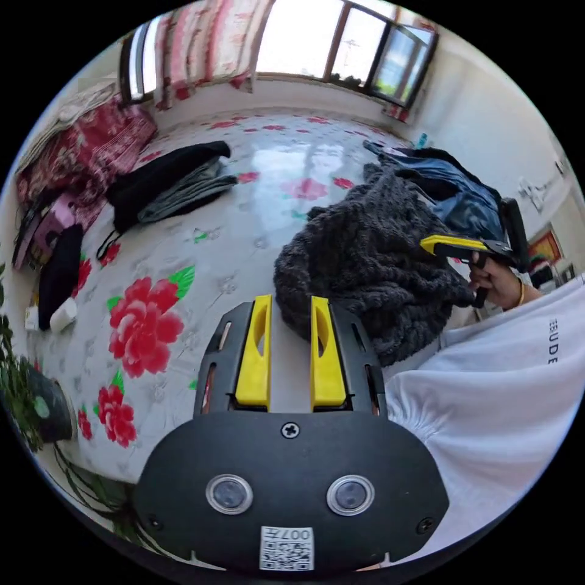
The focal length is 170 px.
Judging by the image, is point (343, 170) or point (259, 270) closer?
point (259, 270)

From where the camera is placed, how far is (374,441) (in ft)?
0.135

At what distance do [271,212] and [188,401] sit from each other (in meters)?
0.405

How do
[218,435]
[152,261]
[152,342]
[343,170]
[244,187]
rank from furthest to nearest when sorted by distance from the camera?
[343,170]
[244,187]
[152,261]
[152,342]
[218,435]

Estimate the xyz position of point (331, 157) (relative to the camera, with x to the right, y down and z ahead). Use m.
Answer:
(0.155, -0.572, 0.555)

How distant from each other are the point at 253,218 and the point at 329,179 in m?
0.305

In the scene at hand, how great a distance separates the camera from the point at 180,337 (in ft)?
0.771

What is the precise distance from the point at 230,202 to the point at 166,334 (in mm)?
332

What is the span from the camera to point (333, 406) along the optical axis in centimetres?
6.2

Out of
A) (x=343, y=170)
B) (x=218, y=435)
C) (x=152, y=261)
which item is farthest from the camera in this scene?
(x=343, y=170)

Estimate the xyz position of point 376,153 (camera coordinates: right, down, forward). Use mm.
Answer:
(453, -784, 670)

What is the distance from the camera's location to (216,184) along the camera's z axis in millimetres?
358

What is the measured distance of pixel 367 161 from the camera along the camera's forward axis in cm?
59.6

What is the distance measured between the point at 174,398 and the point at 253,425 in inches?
9.91

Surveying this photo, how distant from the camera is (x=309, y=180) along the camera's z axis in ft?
1.473

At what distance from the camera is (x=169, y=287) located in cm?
26.6

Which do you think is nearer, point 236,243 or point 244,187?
point 236,243

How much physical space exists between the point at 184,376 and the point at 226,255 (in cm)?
22.4

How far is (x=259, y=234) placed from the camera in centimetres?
33.5

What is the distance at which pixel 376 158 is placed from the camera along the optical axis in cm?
63.9

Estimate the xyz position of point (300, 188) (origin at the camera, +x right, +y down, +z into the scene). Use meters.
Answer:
(0.017, -0.303, 0.423)

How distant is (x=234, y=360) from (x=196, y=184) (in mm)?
470
